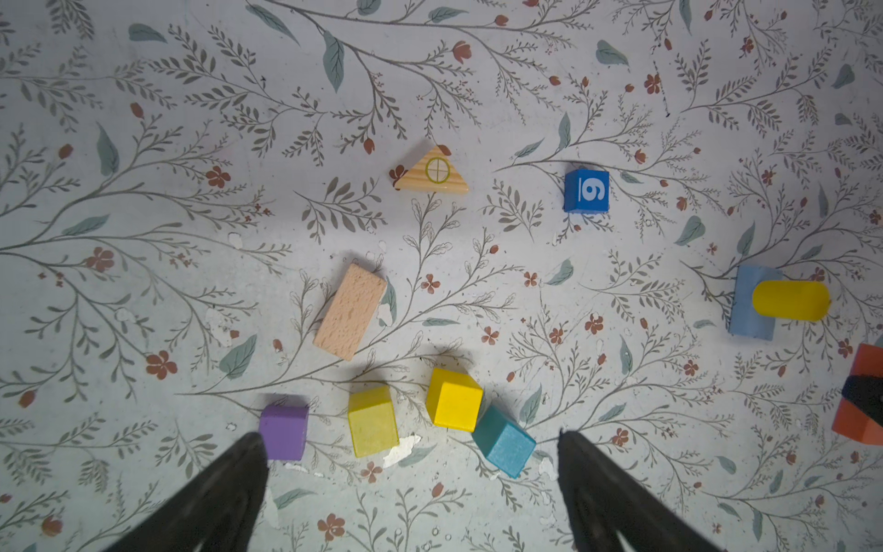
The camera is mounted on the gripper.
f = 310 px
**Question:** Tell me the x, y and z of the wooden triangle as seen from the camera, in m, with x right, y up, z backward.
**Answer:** (0.011, 0.069, -0.227)

